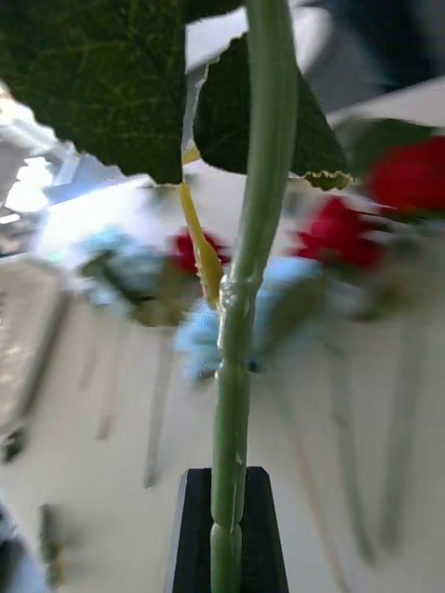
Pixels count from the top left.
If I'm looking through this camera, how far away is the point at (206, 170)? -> The point at (206, 170) has a depth from the camera of 63.5 cm.
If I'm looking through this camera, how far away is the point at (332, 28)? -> The point at (332, 28) has a depth from the camera of 167.3 cm.
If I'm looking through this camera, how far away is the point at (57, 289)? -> The point at (57, 289) has a depth from the camera of 79.2 cm.
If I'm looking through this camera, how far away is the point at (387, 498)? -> The point at (387, 498) has a depth from the camera of 29.5 cm.
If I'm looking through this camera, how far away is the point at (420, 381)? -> The point at (420, 381) has a depth from the camera of 30.8 cm.
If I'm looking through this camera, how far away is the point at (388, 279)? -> The point at (388, 279) has a depth from the camera of 35.5 cm.
